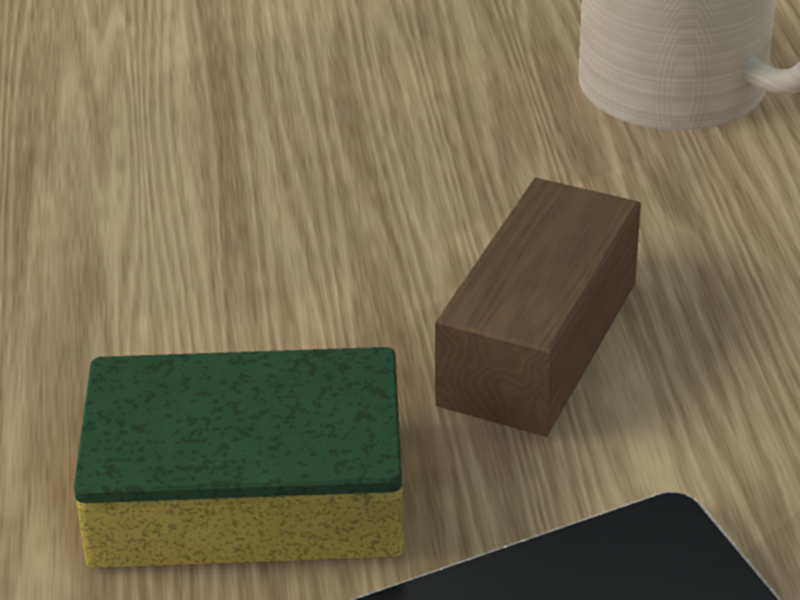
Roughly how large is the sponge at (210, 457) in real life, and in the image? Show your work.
Actual span: about 9.8 cm
Opposite edges: (77, 462), (400, 451)
Span in pixels = sqrt((400 - 77)^2 + (462 - 451)^2) = 323 px
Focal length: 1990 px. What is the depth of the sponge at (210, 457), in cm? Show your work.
Distance from the camera = focal length * actual span / span in pixels = 1990 * 9.8 / 323 = 60.4 cm
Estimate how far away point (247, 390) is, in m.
0.631
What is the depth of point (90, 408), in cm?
62.6
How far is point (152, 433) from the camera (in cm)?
61.6
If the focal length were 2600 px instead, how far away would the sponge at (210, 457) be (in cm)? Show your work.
Distance from the camera = focal length * actual span / span in pixels = 2600 * 9.8 / 323 = 78.9 cm
